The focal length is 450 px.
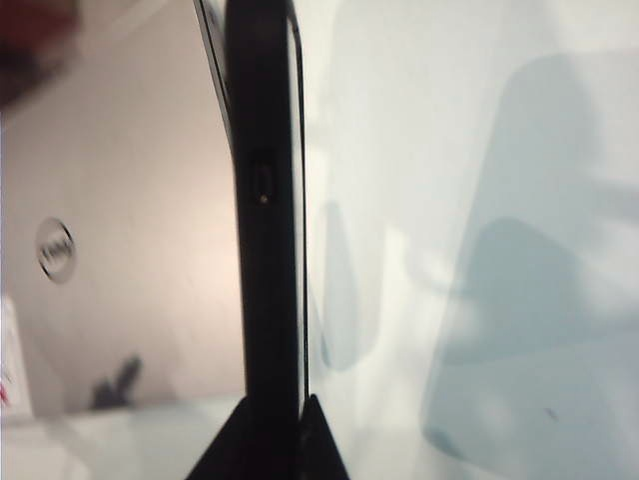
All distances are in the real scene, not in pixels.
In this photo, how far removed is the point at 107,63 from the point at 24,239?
0.146 metres

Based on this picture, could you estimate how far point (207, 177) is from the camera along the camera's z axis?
0.242 m

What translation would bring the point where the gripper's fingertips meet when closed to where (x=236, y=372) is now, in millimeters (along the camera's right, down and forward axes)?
(-37, 32, 139)

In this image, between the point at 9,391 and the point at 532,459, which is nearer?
the point at 532,459

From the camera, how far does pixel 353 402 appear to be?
0.224 meters

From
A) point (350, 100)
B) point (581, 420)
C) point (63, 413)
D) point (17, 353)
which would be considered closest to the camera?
point (581, 420)

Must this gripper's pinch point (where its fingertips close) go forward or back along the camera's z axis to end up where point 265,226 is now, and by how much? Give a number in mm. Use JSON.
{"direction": "back", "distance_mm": 20}

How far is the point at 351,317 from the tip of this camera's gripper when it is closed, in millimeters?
128

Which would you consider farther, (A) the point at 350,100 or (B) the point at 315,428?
(A) the point at 350,100

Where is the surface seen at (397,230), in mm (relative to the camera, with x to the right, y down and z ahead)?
(34, -4, 210)

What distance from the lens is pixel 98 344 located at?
291 mm

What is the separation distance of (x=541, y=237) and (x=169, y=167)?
0.193m

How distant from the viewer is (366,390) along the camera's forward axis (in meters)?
0.220

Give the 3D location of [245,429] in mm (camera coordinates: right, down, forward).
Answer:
(-15, 35, 84)

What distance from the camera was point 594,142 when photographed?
0.170 m

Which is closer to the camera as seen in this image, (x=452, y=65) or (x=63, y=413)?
(x=452, y=65)

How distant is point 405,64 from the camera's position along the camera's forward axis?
0.675 feet

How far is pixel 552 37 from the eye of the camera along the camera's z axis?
0.176m

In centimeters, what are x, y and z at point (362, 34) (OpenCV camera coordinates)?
(1.8, -9.7, 21.6)

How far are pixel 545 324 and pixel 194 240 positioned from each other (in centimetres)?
17.5

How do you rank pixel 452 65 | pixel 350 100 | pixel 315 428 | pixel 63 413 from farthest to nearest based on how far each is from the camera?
pixel 63 413 > pixel 350 100 > pixel 452 65 > pixel 315 428

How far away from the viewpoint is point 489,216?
189 millimetres

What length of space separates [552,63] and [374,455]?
0.188m

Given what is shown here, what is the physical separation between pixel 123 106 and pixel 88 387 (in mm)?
181

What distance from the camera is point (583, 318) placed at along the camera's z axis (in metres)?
0.173

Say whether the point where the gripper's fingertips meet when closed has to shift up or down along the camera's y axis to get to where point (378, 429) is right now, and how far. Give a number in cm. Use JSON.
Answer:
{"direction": "down", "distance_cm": 5.4}
